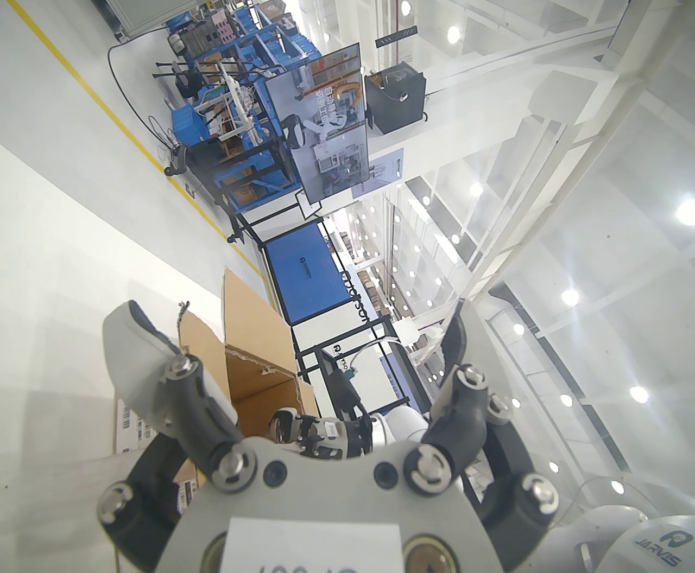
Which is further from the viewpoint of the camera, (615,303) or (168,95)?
(615,303)

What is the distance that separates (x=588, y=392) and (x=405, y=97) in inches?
382.25

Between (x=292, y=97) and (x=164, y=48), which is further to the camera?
(x=164, y=48)

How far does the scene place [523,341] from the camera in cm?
837.5

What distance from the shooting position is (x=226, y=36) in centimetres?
367.2

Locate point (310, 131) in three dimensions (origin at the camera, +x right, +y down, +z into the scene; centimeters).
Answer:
(-20.5, -152.7, 244.8)

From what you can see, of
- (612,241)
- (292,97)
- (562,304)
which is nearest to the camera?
(292,97)

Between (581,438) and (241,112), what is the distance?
11.688m

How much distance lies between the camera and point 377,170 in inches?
150.21

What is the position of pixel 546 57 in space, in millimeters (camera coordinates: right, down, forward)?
(3271, -3566, 3559)

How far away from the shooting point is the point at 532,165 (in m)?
5.909

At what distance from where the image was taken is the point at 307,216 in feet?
11.679

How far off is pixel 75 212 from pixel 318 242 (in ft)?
12.281

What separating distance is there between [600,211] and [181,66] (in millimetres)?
8746

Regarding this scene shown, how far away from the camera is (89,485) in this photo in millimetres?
238

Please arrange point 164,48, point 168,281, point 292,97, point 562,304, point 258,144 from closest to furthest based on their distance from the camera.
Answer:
1. point 168,281
2. point 292,97
3. point 258,144
4. point 164,48
5. point 562,304

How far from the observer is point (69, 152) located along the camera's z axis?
1207 millimetres

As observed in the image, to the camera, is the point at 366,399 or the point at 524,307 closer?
the point at 366,399

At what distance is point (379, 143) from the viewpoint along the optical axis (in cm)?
359.8

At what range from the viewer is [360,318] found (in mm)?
3517

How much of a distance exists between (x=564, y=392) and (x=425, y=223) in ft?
22.596

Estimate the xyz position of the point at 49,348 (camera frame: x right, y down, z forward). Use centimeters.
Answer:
(-31.0, 6.3, 26.3)

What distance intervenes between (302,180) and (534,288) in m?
8.538
